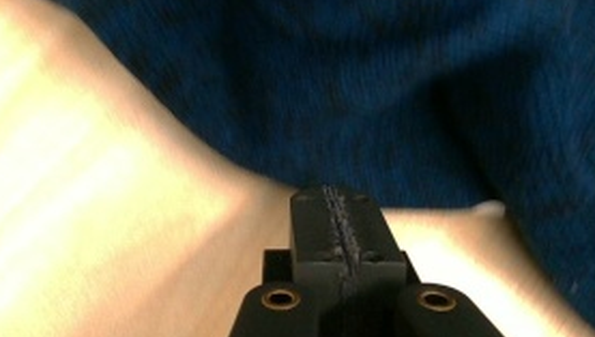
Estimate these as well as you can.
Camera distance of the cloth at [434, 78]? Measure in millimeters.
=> 118 millimeters
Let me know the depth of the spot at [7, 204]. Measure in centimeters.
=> 11.0 centimeters
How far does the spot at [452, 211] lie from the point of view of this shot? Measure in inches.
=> 4.7 inches
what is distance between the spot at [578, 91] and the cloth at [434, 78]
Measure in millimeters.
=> 38 millimeters
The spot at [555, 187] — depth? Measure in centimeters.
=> 11.5 centimeters
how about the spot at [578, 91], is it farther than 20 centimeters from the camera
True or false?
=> false
